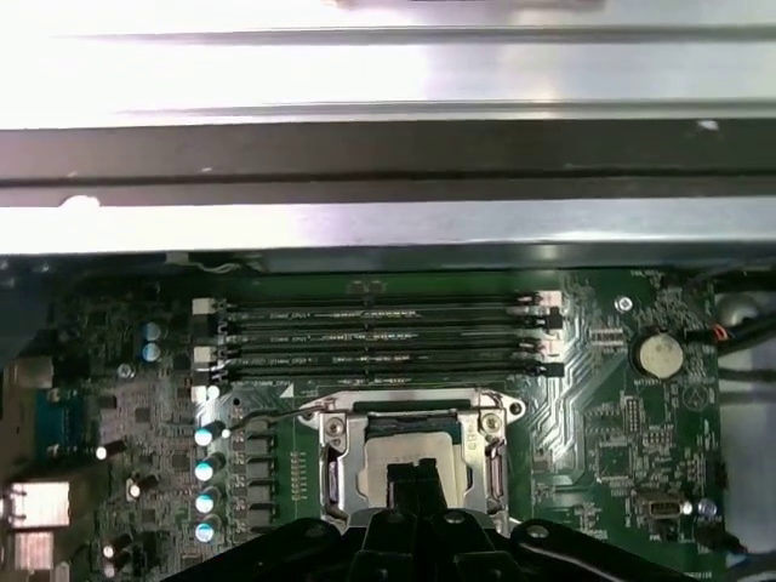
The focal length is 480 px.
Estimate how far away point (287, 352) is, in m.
0.216
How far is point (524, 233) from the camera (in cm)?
7.1
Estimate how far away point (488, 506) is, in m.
0.211
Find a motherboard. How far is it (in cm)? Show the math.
Location: (206, 399)
Edge pixels: (35, 427), (719, 424)
Apparent size = sqrt((719 - 35)**2 + (427 - 424)**2) = 684 px
True size ~ 30.5 cm
Distance from the camera = focal length * true size / apparent size = 480 * 30.5 / 684 = 21.4 cm
